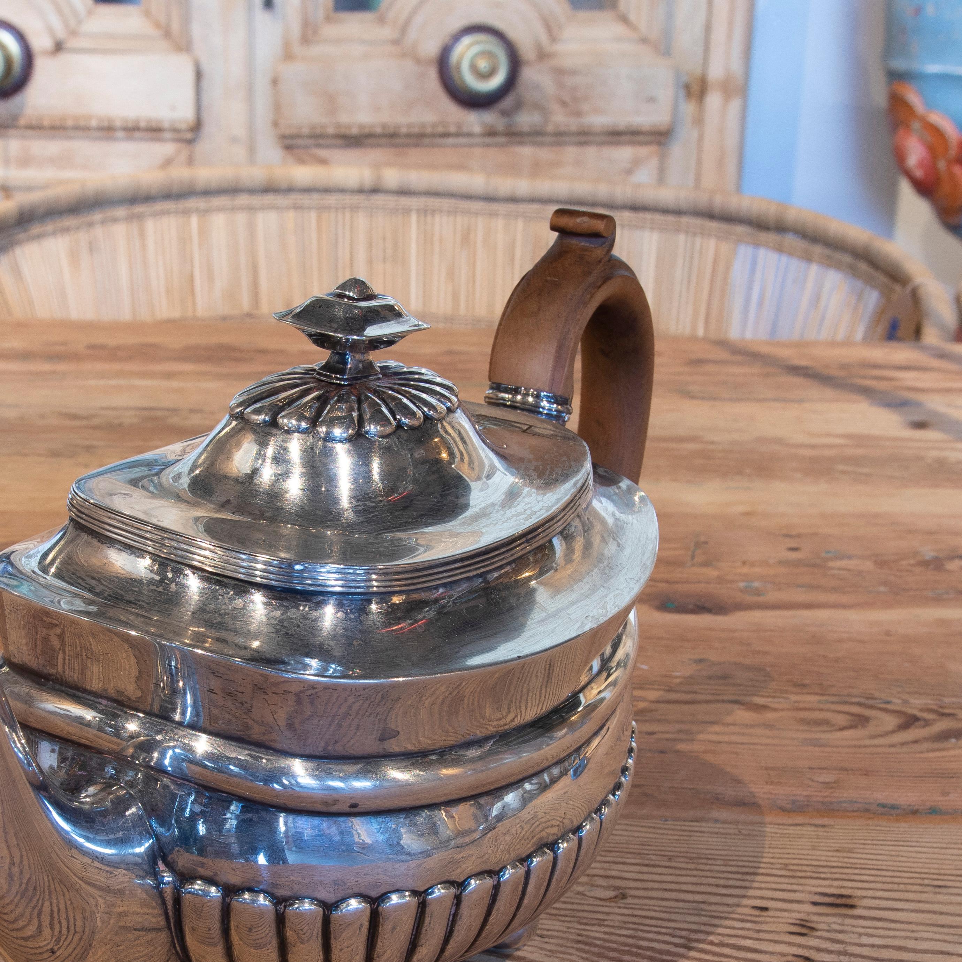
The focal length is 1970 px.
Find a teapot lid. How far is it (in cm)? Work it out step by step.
Position in the image: (341, 472)
Edge pixels: (73, 492), (589, 460)
Apparent size = √((589 - 73)² + (492 - 460)²) = 517 px
Actual size ≈ 11.1 cm
Distance = focal length × actual size / apparent size = 1970 × 11.1 / 517 = 42.3 cm
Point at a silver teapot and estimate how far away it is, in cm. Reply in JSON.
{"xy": [308, 671], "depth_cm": 39.2}
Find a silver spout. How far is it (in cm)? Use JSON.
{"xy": [8, 806], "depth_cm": 39.7}
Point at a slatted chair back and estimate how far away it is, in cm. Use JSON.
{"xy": [420, 255], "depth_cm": 134.2}
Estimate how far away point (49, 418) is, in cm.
86.3
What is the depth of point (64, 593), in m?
0.416
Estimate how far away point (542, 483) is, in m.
0.446
